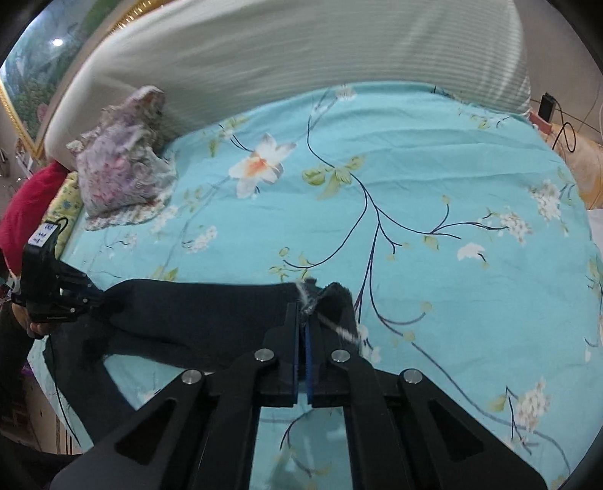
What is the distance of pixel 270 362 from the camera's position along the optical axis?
0.244 feet

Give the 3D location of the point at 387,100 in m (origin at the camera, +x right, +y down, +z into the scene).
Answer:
(0.124, -0.207, 0.273)

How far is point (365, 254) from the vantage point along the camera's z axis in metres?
0.201

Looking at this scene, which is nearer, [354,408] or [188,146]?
[354,408]

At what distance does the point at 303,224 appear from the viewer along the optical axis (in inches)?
9.49

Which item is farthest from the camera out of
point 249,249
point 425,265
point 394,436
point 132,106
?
point 132,106

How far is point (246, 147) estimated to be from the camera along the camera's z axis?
34.9 centimetres

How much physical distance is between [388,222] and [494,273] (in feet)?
0.373

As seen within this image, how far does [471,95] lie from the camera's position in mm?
250

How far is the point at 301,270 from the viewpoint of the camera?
0.211m

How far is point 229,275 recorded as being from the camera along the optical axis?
0.771ft

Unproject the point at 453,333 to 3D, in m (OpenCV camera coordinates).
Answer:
(0.114, 0.066, 0.140)

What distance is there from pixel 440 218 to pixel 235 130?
0.337 meters

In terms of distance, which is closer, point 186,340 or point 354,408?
point 354,408

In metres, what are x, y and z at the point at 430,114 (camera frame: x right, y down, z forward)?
(0.175, -0.177, 0.246)

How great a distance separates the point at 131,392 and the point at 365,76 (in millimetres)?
545

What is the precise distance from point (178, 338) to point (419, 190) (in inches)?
11.27

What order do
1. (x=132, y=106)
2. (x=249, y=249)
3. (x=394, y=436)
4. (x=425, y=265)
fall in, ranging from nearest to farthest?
(x=394, y=436) → (x=425, y=265) → (x=249, y=249) → (x=132, y=106)

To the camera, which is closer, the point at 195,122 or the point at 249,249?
the point at 249,249

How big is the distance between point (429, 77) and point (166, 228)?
0.490m

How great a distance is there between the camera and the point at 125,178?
37.0cm

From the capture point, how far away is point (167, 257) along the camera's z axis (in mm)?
293

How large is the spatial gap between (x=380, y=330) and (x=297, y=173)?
202mm
